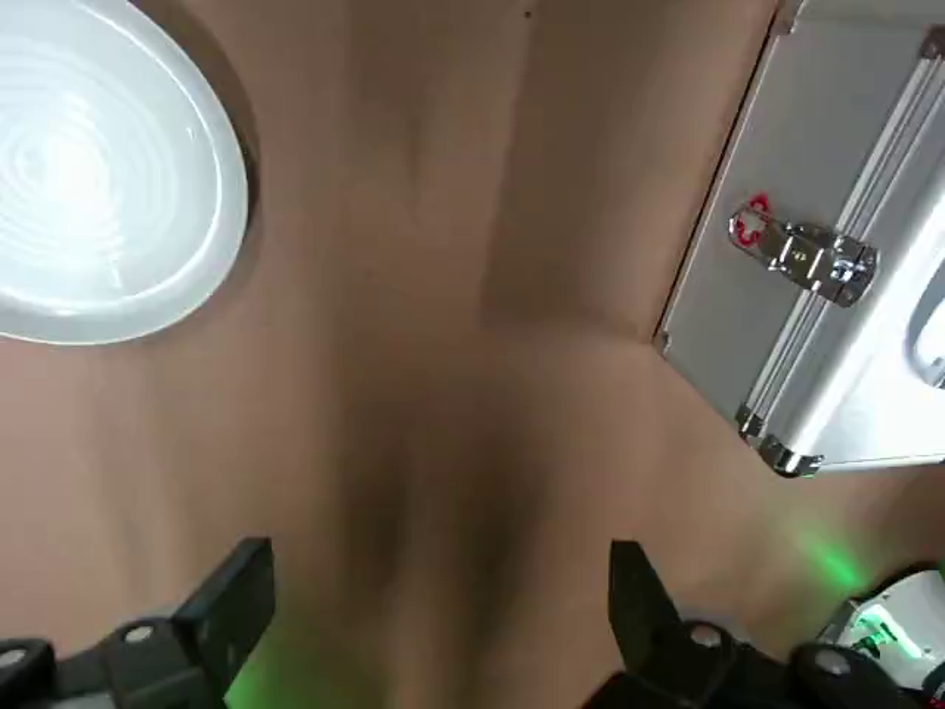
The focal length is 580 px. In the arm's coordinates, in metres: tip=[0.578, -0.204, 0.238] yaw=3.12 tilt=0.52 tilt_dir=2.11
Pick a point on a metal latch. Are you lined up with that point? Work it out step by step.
Metal latch: pixel (832, 265)
Spot straight below the gripper: (351, 247)
Offset right in the image ≈ 0.236 m
Offset up in the image ≈ 0.008 m, ignoring height (the point only appears below the landing spot because of the viewpoint)
Image right, in the arm's axes = (cos(yaw), sin(yaw)) = (cos(3.12), sin(3.12)) = (-1.000, 0.022)
Image up, in the arm's axes = (-sin(yaw), cos(yaw)) = (-0.022, -1.000)
Move = offset right · image right + offset up · image up = 0.236 · (-1.000, 0.022) + 0.008 · (-0.022, -1.000) = (-0.236, -0.003) m
Target = tip + move = (0.578, -0.204) + (-0.236, -0.003) = (0.342, -0.207) m
Distance to move = √((-0.236)² + (-0.003)²) = 0.236 m
Lined up (within 0.02 m)? 0.236 ≥ 0.02, so no
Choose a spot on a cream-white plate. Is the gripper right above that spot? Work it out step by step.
Cream-white plate: pixel (126, 203)
Spot straight below the gripper: (351, 247)
Offset right in the image ≈ -0.113 m
Offset up in the image ≈ 0.041 m
Image right, in the arm's axes = (cos(yaw), sin(yaw)) = (cos(3.12), sin(3.12)) = (-1.000, 0.022)
Image up, in the arm's axes = (-sin(yaw), cos(yaw)) = (-0.022, -1.000)
Move = offset right · image right + offset up · image up = -0.113 · (-1.000, 0.022) + 0.041 · (-0.022, -1.000) = (0.112, -0.043) m
Target = tip + move = (0.578, -0.204) + (0.112, -0.043) = (0.690, -0.247) m
Distance to move = √(0.112² + (-0.043)²) = 0.120 m
Lined up (within 0.02 m)? 0.120 ≥ 0.02, so no
